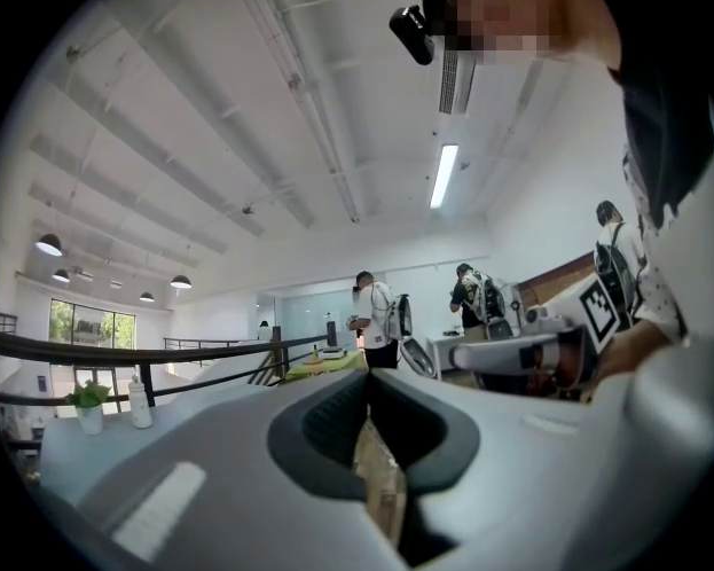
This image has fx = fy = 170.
I'd like the distance from the camera to point (501, 242). (in centimeters) Just the number.
296
In terms of distance to the camera, which is greater: point (277, 365) or point (322, 358)?
point (322, 358)
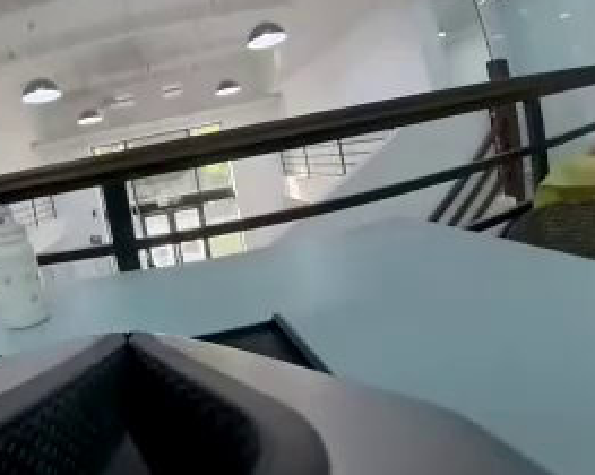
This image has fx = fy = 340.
I'd like the distance from the camera to point (166, 87). (in centimeters) Just the number.
636
In terms of distance to the camera, which is greater: point (28, 10) or point (80, 91)?
point (80, 91)
